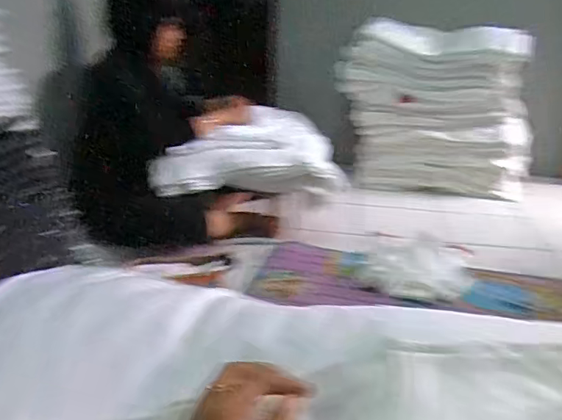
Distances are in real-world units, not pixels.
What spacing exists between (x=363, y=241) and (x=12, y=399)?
1.368 metres

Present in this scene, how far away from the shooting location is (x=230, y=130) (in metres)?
1.656

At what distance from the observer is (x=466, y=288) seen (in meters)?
1.400

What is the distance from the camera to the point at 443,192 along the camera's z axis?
2.125 m

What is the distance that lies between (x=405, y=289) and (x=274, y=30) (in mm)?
1349

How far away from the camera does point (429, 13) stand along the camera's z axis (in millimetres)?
1936

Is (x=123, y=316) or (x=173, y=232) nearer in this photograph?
(x=123, y=316)

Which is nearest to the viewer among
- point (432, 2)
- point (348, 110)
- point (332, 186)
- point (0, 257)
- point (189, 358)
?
point (189, 358)

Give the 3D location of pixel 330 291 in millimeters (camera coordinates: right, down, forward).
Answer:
(128, 209, 1316)

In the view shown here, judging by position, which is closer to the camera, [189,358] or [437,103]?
[189,358]

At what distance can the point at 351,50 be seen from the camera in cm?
203.0

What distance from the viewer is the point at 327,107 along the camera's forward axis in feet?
7.158

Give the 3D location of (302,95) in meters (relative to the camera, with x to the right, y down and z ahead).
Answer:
(0.094, -0.497, 2.220)

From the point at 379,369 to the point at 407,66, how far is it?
1.814m

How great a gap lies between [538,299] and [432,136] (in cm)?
96.4

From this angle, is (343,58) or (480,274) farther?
(343,58)

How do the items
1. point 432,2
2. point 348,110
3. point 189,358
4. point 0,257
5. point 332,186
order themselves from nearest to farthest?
1. point 189,358
2. point 0,257
3. point 332,186
4. point 432,2
5. point 348,110

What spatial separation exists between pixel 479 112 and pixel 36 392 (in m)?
2.005

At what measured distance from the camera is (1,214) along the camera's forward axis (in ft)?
2.198

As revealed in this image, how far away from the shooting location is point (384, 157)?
2.213 metres

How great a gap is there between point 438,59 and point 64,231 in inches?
64.95

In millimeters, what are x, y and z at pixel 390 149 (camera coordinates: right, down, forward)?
(473, -261, 2198)

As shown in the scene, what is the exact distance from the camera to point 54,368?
1.388 feet
